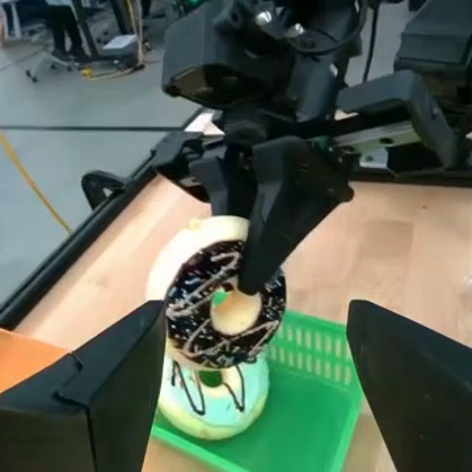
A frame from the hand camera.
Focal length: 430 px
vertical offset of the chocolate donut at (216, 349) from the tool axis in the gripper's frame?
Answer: down 70 millimeters
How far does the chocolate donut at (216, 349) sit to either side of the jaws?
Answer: left 10 millimeters
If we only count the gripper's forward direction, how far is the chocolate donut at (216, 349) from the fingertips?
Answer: 87 millimeters
